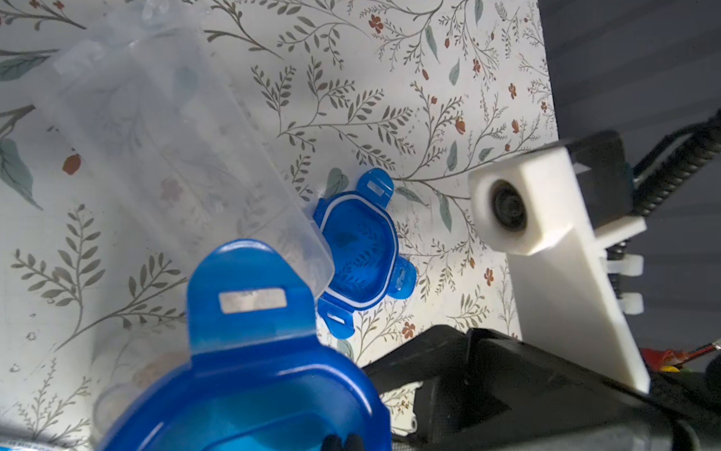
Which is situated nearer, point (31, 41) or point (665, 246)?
point (31, 41)

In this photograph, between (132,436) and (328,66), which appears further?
(328,66)

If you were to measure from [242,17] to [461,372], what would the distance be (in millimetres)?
241

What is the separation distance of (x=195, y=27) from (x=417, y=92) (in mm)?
198

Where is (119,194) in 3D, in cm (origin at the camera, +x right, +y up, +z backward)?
(-13.1, 1.5, -19.2)

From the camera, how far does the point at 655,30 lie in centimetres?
48.4

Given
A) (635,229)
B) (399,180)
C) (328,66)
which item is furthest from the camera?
(399,180)

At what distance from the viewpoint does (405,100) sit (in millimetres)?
340

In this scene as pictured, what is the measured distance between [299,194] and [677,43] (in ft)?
1.64

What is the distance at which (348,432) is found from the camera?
9.6 cm

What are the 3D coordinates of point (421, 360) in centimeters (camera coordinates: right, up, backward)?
(2.5, -5.3, -15.3)

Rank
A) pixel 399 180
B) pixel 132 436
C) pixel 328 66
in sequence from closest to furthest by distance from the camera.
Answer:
pixel 132 436 → pixel 328 66 → pixel 399 180

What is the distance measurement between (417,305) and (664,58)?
434 mm

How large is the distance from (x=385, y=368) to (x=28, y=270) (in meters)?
0.17

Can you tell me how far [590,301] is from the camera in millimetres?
118

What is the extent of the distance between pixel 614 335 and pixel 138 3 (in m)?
0.26

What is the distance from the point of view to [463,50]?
1.318ft

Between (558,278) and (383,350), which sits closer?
(558,278)

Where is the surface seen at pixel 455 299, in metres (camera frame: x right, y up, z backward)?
(0.091, -0.068, -0.362)

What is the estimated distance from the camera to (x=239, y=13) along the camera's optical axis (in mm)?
246

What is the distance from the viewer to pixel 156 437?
68 millimetres

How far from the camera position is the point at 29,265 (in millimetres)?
165

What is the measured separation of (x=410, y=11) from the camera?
354 millimetres
